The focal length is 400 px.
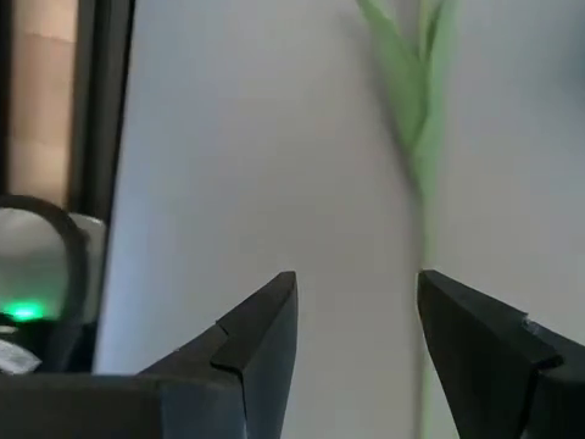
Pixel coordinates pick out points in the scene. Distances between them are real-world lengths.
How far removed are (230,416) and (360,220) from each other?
0.15 meters

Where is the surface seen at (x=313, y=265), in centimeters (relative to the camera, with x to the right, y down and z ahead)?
(1.1, 2.4, 20.3)

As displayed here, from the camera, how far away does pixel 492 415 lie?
66 millimetres

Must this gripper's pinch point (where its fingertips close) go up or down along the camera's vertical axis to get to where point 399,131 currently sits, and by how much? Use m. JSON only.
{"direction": "up", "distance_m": 0.062}

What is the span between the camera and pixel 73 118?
0.17m

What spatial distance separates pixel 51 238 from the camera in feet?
0.56

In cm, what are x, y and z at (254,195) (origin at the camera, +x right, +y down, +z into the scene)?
(-1.8, -1.2, 19.5)

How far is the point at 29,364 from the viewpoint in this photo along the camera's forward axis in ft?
0.54

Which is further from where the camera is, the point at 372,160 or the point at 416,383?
the point at 416,383

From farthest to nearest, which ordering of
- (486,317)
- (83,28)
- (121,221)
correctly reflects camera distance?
(121,221)
(83,28)
(486,317)

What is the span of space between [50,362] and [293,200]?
12.5cm

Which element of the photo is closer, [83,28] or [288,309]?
[288,309]

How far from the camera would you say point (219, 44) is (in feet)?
0.59

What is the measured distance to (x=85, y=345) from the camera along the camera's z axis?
0.19 metres

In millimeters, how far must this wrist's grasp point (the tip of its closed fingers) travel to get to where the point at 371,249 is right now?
97

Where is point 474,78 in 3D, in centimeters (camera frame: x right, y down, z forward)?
(8.8, -6.8, 18.5)

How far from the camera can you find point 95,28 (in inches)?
6.66

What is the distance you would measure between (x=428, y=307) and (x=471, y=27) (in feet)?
0.49

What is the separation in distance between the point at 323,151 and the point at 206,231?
6.9 centimetres

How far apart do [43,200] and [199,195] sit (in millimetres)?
64

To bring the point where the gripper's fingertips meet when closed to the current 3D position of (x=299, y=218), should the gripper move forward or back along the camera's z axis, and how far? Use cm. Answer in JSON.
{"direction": "forward", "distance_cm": 8.9}

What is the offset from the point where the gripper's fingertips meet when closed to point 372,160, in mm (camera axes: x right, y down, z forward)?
(22, -49, 83)

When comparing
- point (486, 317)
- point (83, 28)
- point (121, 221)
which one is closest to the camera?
point (486, 317)

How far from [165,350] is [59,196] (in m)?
0.09

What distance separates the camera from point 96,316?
0.616 feet

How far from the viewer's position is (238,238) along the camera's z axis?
199 millimetres

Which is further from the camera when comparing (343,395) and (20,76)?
(343,395)
